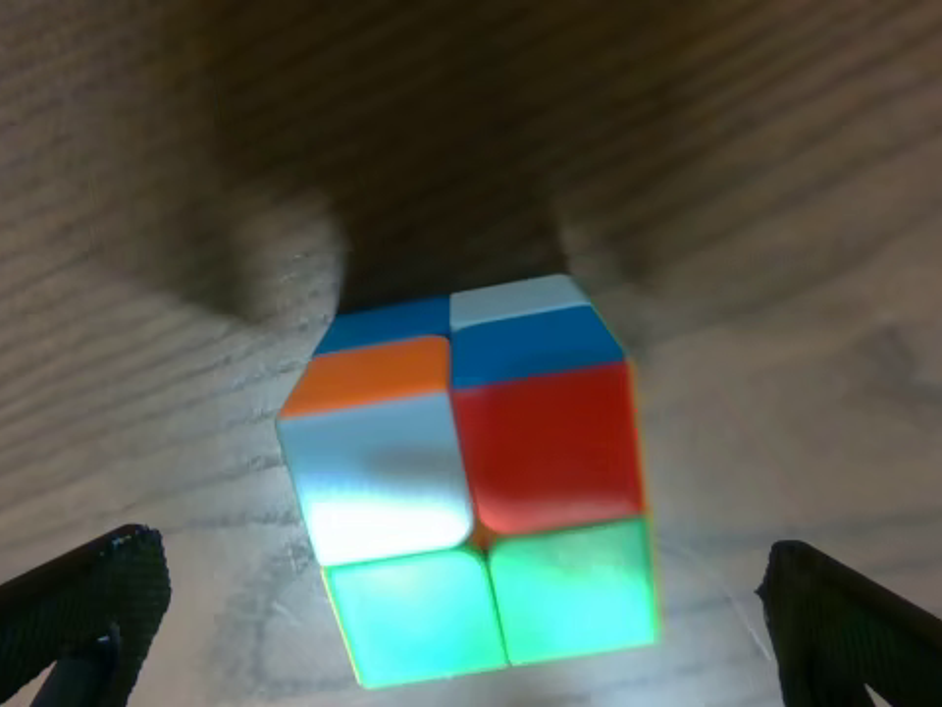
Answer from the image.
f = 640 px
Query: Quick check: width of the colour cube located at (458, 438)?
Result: Best guess: 4.8 cm.
